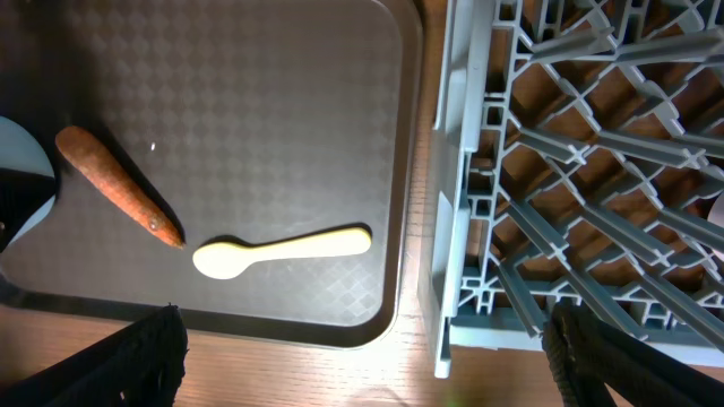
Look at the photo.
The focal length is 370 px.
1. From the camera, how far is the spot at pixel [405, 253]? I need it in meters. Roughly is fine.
0.31
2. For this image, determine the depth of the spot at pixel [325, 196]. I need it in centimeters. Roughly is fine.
30
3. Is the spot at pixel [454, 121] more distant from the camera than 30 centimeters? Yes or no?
No
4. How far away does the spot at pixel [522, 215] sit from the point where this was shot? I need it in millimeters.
248
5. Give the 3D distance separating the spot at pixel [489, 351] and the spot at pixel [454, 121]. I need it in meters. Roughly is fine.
0.22
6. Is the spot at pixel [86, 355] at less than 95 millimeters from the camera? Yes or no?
Yes
